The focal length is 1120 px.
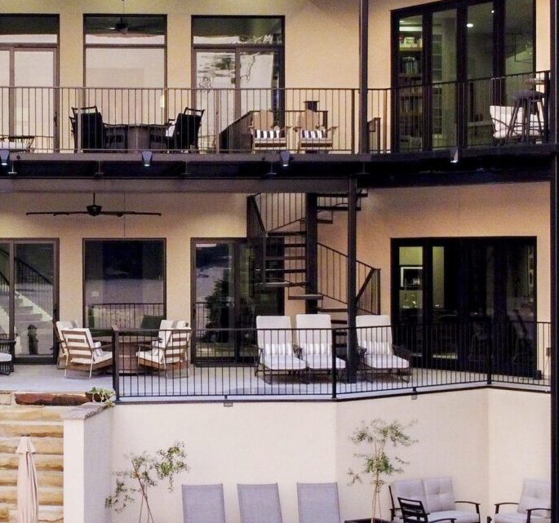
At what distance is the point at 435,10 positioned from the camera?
19.4 metres

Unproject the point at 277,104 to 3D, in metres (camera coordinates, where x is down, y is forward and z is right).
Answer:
(-2.82, 20.13, -0.04)

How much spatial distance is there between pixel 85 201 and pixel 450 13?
7.13 m

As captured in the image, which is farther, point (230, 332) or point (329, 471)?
point (230, 332)

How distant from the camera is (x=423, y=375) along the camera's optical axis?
17.8 metres

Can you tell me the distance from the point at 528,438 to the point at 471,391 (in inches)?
40.7

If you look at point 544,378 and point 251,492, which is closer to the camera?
point 251,492

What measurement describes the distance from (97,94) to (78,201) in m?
1.96

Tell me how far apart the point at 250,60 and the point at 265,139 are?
278cm

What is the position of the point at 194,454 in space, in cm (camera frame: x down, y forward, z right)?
(261, 1505, -115)

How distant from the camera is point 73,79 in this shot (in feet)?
65.2

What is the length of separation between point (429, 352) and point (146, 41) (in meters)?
7.48

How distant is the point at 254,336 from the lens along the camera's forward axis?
19.8 metres

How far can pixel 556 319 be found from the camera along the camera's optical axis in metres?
15.1

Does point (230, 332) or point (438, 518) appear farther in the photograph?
point (230, 332)

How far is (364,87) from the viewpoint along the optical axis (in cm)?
1711

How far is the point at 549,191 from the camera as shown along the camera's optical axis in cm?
1721

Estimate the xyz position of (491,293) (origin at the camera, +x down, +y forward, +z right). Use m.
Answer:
(0.52, 18.59, 3.45)

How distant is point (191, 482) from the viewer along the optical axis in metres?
15.0

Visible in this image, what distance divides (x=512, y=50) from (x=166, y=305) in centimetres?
732

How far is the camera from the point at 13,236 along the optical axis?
19.7m
